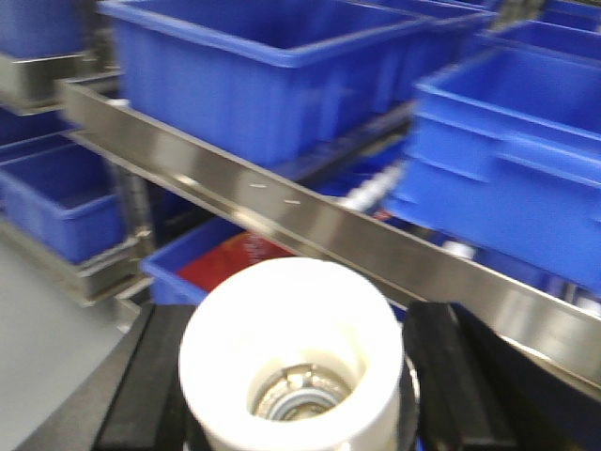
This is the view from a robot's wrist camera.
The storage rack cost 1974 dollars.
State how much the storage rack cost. The storage rack cost 1974 dollars.
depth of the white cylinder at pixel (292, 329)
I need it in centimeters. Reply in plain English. That's 11.5 centimetres.
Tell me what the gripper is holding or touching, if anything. A rounded white object with a metallic end.
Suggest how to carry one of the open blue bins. Keep it level with both sides supported.
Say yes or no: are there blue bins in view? Yes.
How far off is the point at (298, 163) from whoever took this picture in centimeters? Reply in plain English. About 67.4 centimetres from the camera.
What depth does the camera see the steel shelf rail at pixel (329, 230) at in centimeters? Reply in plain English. Roughly 60.0 centimetres from the viewpoint.
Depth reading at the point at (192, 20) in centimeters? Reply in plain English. Maybe 83.2 centimetres.
